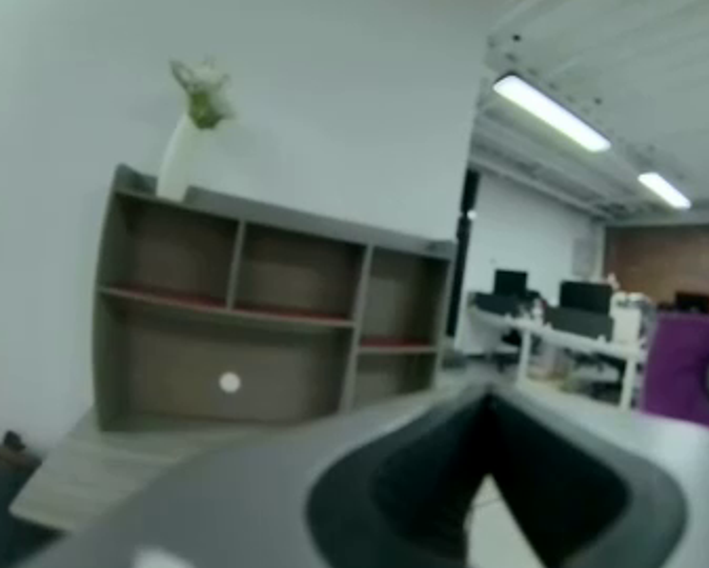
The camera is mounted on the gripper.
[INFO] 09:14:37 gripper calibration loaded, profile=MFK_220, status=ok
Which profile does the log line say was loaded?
The loaded profile is MFK_220.

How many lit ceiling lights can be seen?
Two

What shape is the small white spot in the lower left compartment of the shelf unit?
Round

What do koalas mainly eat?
Koalas mainly eat eucalyptus leaves.

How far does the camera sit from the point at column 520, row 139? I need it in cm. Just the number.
269.0

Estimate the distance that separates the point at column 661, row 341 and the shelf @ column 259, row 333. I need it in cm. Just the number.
89.6

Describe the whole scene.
A grey-brown shelf unit with empty compartments stands against a pale wall, with a white vase of greenery on top. To the right is an office area with desks, dark screens and something purple. Dark gripper parts fill the bottom of the view.

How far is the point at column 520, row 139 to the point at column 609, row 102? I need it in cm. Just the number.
102.9

